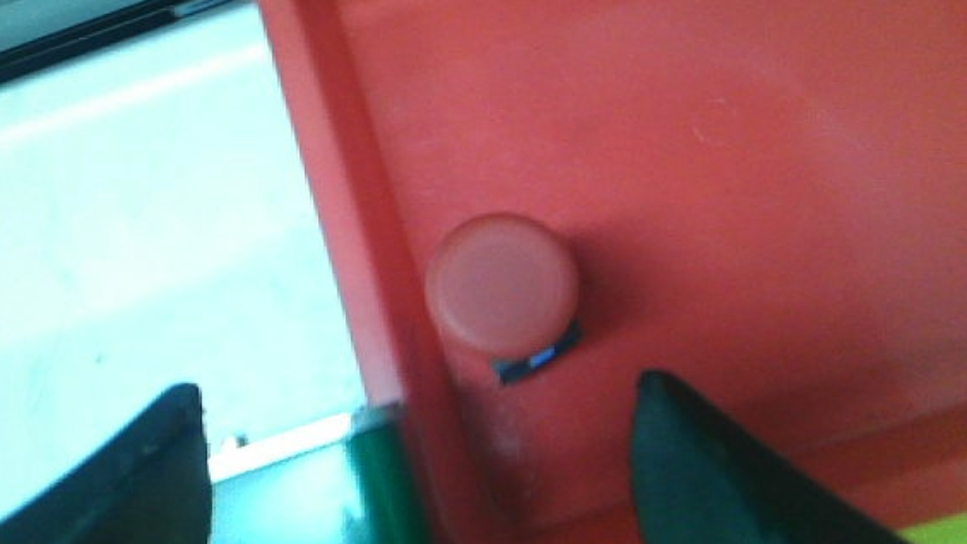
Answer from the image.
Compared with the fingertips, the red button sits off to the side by 18 mm right.
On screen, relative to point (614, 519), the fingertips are higher.
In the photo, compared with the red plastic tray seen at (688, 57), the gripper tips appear lower.
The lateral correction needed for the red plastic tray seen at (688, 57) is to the right.
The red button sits 207 mm from the camera.
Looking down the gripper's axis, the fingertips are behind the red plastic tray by 196 mm.
